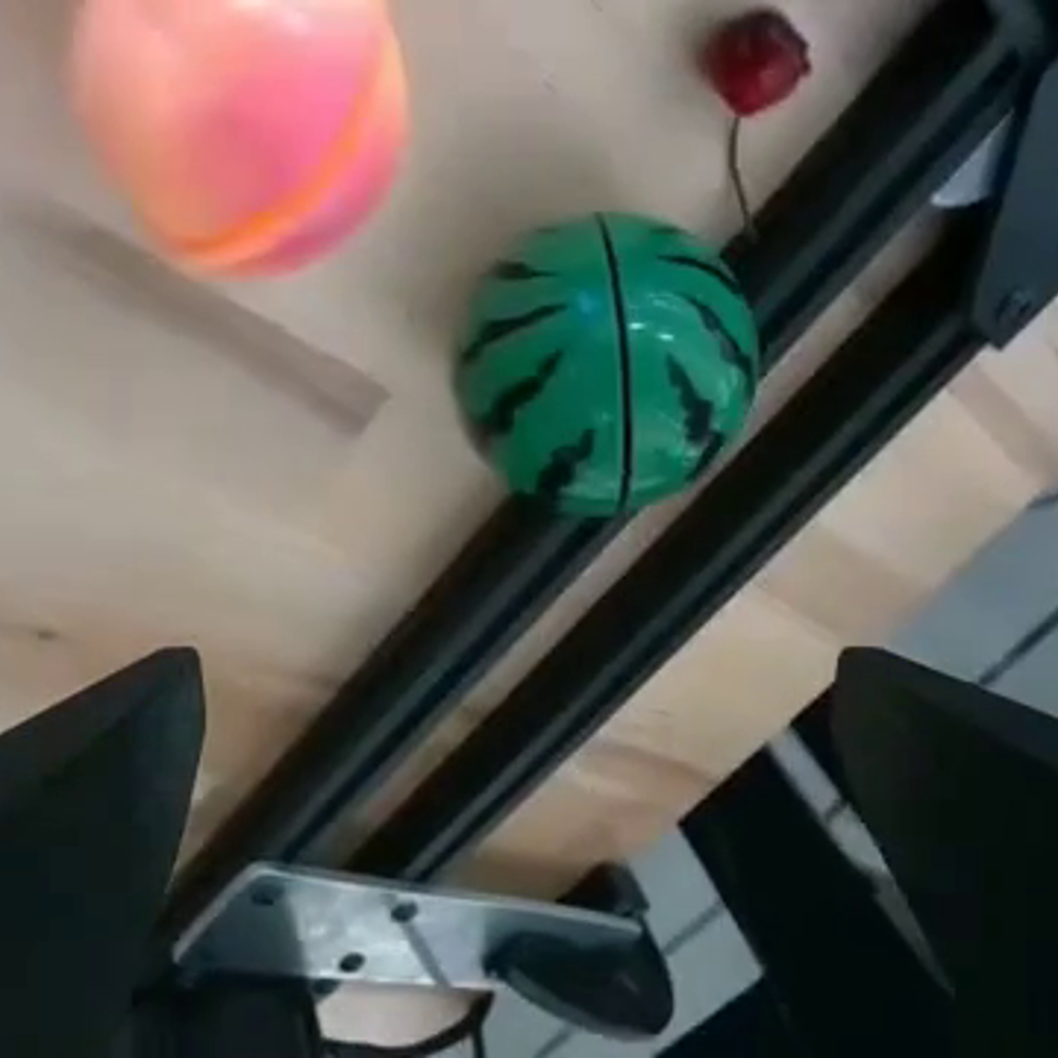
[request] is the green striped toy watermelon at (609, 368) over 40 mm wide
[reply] yes
